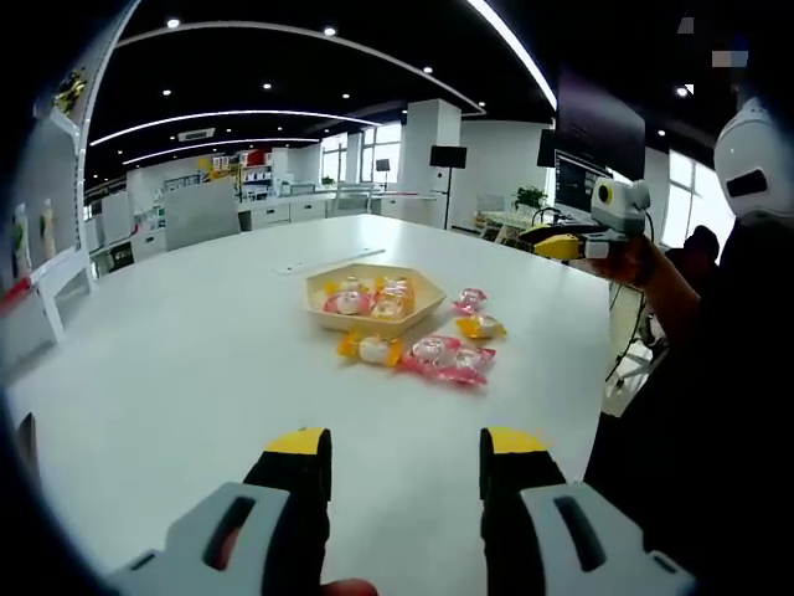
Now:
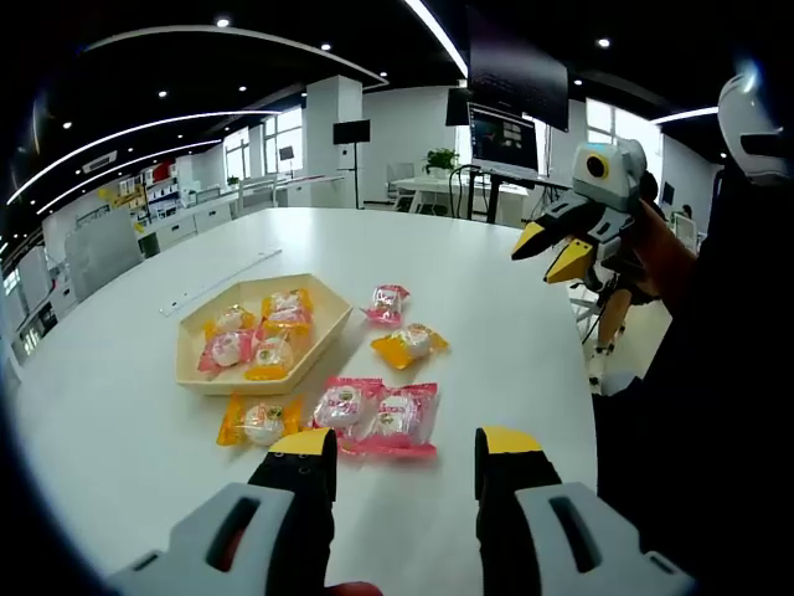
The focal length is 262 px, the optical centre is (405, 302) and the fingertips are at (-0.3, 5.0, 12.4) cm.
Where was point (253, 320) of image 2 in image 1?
[368, 290]
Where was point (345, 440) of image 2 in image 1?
[430, 366]
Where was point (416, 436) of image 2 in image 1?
[477, 372]
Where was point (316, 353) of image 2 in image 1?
[419, 315]
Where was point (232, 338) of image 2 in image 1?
[356, 295]
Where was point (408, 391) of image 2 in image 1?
[476, 349]
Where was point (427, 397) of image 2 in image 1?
[487, 356]
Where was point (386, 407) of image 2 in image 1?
[461, 352]
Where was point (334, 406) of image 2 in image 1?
[427, 345]
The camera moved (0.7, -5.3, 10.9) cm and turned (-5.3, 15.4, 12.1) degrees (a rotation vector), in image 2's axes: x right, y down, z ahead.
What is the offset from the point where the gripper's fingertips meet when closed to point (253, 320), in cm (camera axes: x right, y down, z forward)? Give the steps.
Match in image 1: (368, 290)
Lens distortion: too large to triangulate
Estimated depth ≈ 27.7 cm
Right of the camera ≈ -18.2 cm
Down from the camera ≈ 2.2 cm
Offset = (right, down, depth) − fingertips = (-18.2, 2.2, 27.7) − (-0.3, 5.0, 12.4) = (-17.9, -2.8, 15.3) cm
Between the fingers? no
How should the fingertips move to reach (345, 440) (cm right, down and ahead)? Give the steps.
Match in image 1: (430, 366)
Lens distortion: too large to triangulate
Estimated depth ≈ 15.8 cm
Right of the camera ≈ -4.1 cm
Down from the camera ≈ 9.4 cm
Offset = (right, down, depth) − fingertips = (-4.1, 9.4, 15.8) − (-0.3, 5.0, 12.4) = (-3.8, 4.4, 3.4) cm
Between the fingers? no
